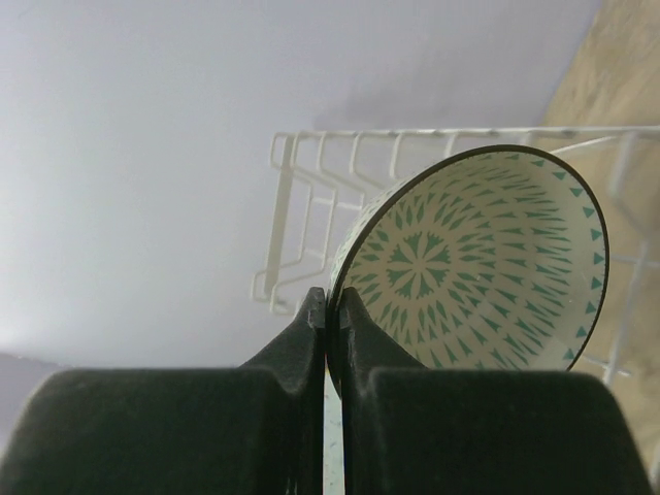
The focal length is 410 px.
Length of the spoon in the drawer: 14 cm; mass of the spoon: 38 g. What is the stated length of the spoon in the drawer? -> 14 cm
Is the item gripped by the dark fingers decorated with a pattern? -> Yes, it is.
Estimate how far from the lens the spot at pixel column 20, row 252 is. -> 58.5 centimeters
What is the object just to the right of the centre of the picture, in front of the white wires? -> A bowl.
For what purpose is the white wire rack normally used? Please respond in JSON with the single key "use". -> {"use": "holding dishes while they dry"}
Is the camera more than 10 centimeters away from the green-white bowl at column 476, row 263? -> Yes
